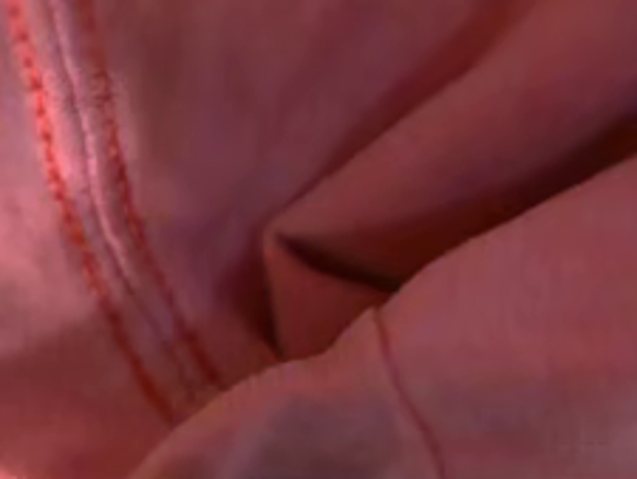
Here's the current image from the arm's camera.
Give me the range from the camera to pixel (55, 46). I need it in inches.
Approximately 3.6 in.
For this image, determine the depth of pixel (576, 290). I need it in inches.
Approximately 3.7 in.
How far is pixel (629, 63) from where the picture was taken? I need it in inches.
Approximately 3.7 in.
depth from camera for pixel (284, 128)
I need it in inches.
Approximately 4.0 in.
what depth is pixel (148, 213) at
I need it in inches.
Approximately 4.0 in.
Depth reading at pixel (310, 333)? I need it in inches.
Approximately 4.4 in.
